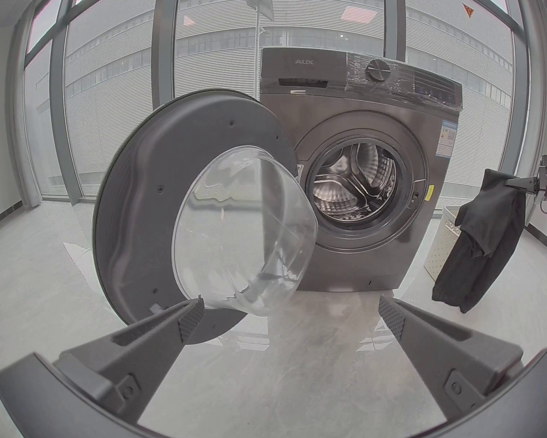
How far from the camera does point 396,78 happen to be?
334 millimetres

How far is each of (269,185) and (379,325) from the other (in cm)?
68.1

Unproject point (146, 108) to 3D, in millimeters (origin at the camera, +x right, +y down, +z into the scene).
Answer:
(-899, -750, 1031)

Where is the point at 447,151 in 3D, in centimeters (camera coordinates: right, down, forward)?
(52.9, -19.9, 40.2)

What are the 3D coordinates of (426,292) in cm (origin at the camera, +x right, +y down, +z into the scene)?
(71.6, 36.5, 68.8)

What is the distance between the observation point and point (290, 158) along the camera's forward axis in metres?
0.416

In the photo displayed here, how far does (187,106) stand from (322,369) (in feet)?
2.387

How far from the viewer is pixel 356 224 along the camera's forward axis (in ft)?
2.068

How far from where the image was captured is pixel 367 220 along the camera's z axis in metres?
0.619

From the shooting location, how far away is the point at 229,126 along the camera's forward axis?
9.20 inches

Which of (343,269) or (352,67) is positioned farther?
(343,269)

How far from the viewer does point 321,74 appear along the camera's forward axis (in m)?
0.361

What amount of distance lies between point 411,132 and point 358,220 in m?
0.345

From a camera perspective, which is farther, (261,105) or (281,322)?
(281,322)

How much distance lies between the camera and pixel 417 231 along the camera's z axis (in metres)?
0.552

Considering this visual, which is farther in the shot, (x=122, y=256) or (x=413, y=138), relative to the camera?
(x=413, y=138)

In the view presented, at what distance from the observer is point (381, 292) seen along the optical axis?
725 millimetres

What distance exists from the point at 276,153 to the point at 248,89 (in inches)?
39.26

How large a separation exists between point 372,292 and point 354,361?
0.329 metres

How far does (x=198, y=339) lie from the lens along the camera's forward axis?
28.1 centimetres

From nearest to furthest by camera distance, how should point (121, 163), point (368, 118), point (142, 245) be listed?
point (121, 163)
point (142, 245)
point (368, 118)

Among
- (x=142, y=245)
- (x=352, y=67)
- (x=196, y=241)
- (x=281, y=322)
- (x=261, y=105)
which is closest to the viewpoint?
(x=142, y=245)

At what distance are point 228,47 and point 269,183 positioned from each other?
4.006ft
